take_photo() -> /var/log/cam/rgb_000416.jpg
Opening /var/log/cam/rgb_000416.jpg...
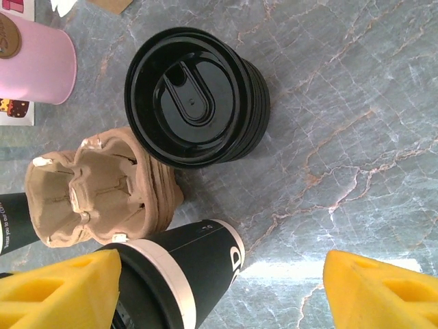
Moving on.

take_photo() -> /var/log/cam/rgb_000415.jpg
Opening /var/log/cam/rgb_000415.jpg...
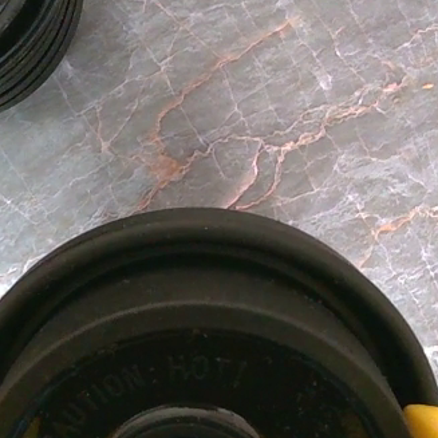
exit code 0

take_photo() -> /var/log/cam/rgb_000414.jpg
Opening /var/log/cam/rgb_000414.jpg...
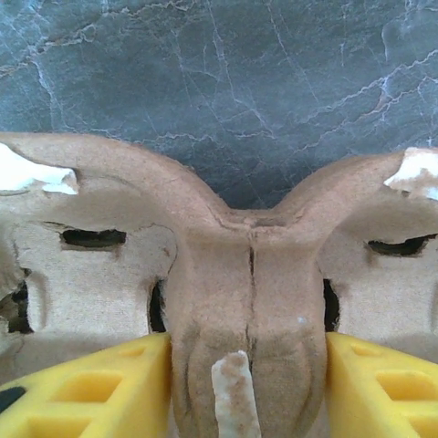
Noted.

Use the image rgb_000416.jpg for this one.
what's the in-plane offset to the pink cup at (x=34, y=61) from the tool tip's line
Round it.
Left by 23 centimetres, then up by 4 centimetres
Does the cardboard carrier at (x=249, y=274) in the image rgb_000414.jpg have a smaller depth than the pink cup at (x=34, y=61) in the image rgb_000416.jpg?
Yes
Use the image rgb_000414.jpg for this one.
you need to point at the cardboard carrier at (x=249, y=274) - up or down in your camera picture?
Up
